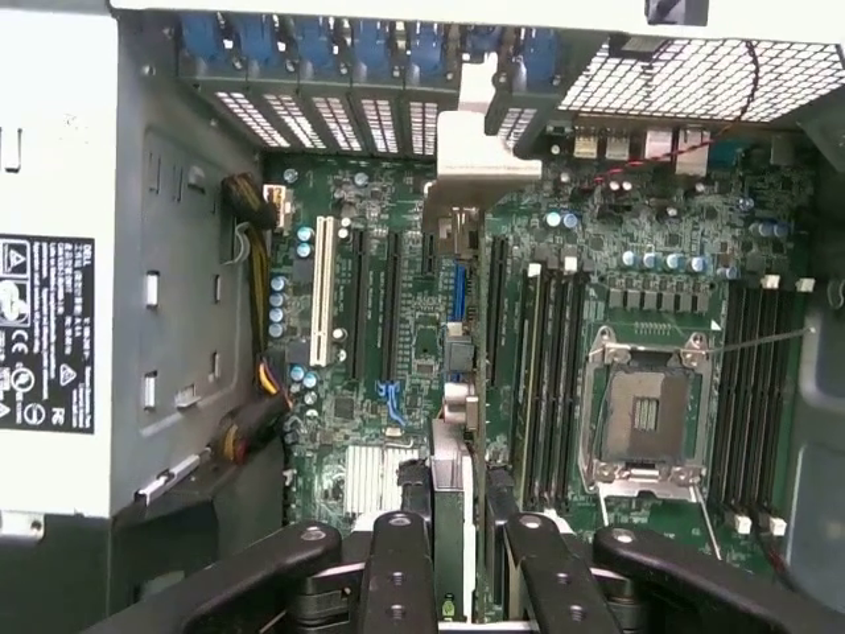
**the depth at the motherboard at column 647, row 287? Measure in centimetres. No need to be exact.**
The distance from the camera to the motherboard at column 647, row 287 is 31 cm.

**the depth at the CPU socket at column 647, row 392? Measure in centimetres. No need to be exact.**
The distance from the camera to the CPU socket at column 647, row 392 is 31 cm.

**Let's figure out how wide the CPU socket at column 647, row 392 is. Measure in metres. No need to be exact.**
From the image, the width of the CPU socket at column 647, row 392 is estimated at 0.08 m.

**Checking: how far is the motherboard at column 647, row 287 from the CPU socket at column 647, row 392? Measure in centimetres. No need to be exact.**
A string stretched from the motherboard at column 647, row 287 to the CPU socket at column 647, row 392 would measure 6 cm.

